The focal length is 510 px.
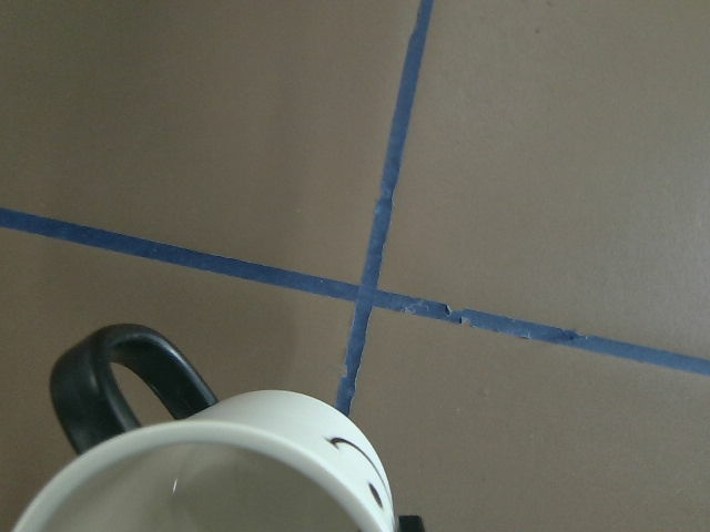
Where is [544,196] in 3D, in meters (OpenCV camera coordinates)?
(0.115, -0.043, 0.312)

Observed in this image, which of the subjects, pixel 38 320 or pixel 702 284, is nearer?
pixel 38 320

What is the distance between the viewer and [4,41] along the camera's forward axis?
276 millimetres

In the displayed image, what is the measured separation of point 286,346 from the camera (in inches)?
11.30

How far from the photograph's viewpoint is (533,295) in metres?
0.308

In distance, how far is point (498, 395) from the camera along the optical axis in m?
0.301

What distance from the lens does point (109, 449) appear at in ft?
0.378

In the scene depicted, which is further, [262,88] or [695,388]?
[695,388]

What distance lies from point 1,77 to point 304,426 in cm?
25.9

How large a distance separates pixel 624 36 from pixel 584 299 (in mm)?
171

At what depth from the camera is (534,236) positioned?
1.017 ft

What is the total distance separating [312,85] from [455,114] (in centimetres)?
8.6

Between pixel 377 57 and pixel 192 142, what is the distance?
0.119m

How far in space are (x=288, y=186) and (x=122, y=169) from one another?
90 millimetres

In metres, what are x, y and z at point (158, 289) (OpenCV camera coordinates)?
(-0.107, 0.012, 0.280)

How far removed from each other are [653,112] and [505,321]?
6.56 inches

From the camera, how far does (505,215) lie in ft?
1.012

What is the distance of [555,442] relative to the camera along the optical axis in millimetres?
304

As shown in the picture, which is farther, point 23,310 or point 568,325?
point 568,325

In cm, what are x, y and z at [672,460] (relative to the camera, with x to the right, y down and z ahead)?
(19.4, 11.8, 31.4)

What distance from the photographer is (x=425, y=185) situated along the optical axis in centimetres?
30.3
